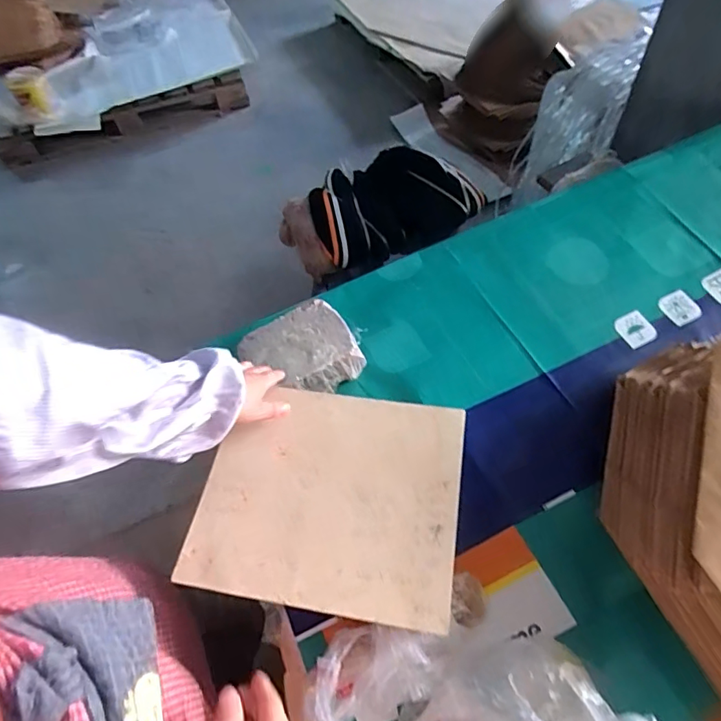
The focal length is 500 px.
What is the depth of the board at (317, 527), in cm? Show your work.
Opposite edges: (202, 492), (457, 525)
True size ≈ 28.6 cm
Apparent size = √((457 − 202)² + (525 − 492)²) = 257 px
Depth = focal length × true size / apparent size = 500 × 28.6 / 257 = 55.6 cm
